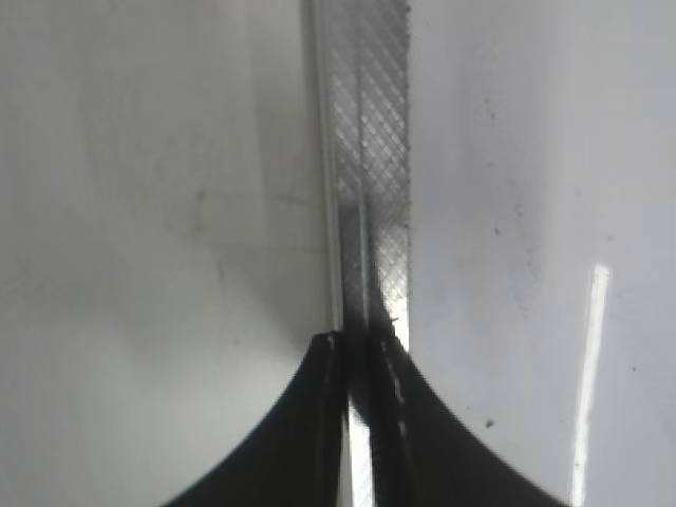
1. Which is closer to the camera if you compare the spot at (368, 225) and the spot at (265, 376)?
The spot at (368, 225)
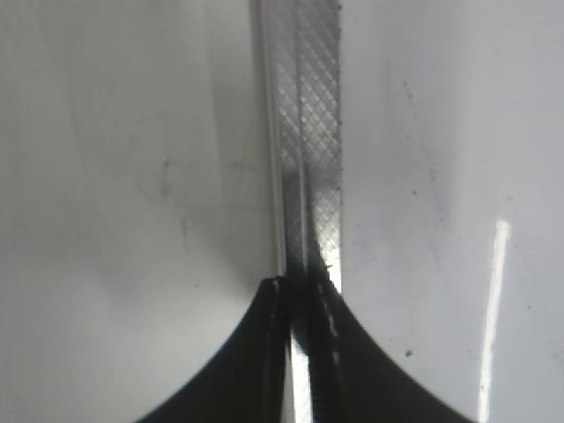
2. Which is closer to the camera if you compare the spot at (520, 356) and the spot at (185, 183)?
The spot at (185, 183)
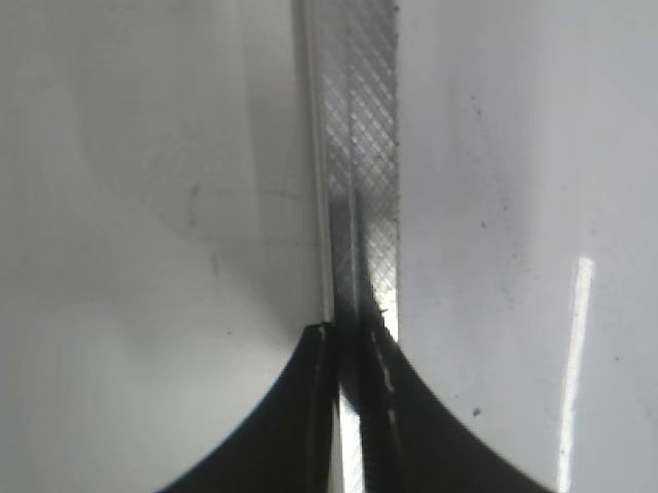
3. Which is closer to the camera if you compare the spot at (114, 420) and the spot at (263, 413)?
The spot at (263, 413)
